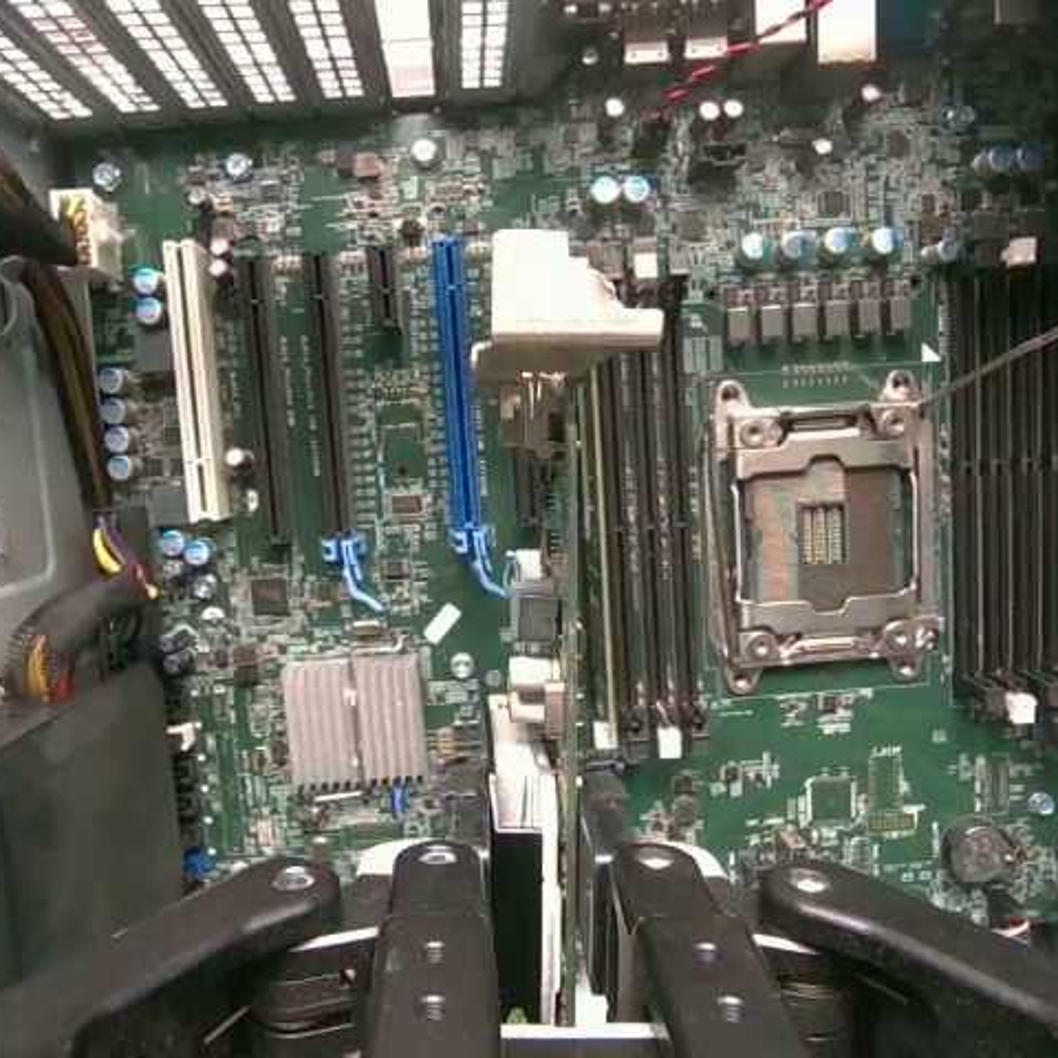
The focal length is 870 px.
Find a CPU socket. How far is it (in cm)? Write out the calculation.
Position in the image: (821, 501)
Opposite edges: (815, 407), (831, 662)
Apparent span = √((831 - 815)² + (662 - 407)²) = 256 px
Physical span ≈ 8.4 cm
Distance = focal length · physical span / apparent span = 870 · 8.4 / 256 = 28.5 cm
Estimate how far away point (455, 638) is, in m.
0.287
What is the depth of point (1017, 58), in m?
0.272
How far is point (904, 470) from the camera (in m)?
0.281
